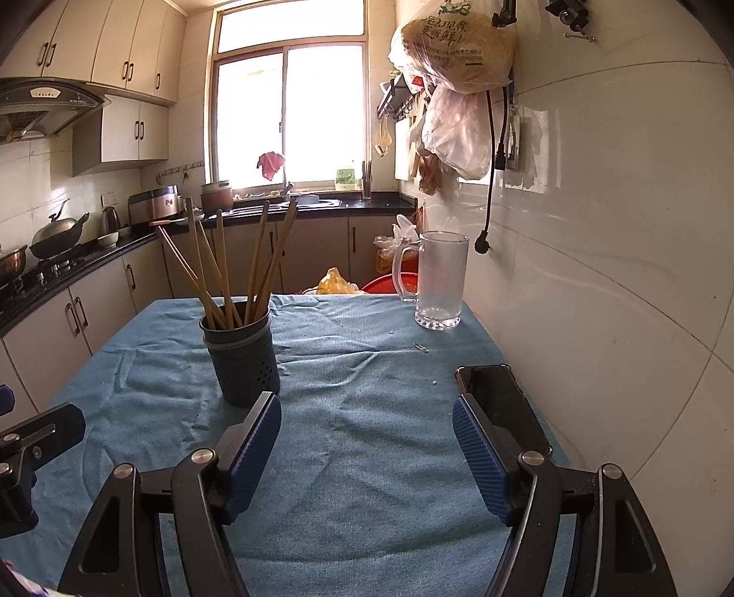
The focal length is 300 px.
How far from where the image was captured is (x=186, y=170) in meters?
1.725

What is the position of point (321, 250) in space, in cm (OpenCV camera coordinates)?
(-23.2, -24.6, 150.5)

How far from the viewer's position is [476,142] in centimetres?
59.2

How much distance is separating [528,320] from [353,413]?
400 millimetres

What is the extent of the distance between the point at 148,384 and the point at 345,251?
126.1 centimetres

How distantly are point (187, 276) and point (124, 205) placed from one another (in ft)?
6.643

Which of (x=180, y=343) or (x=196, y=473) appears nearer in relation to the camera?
(x=196, y=473)

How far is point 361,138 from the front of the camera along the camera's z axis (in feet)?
5.882

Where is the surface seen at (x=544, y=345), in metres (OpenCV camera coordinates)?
(0.319, 0.080, 0.460)

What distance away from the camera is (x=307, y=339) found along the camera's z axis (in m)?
0.450

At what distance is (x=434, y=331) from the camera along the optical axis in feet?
1.560

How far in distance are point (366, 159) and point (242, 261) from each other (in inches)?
39.71

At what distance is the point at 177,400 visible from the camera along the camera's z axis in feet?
0.994

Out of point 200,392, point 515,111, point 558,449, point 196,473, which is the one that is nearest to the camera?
point 196,473

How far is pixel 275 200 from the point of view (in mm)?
1842

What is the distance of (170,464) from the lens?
0.216 m

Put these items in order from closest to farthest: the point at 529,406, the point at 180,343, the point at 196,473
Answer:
the point at 196,473, the point at 529,406, the point at 180,343

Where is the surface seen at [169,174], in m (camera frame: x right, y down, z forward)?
(-1.457, -0.947, 1.712)

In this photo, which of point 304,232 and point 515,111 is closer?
point 515,111

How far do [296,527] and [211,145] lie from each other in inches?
91.24

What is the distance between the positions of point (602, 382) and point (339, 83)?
219.0cm

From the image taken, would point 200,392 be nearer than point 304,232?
Yes

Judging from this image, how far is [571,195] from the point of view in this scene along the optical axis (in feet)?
1.195
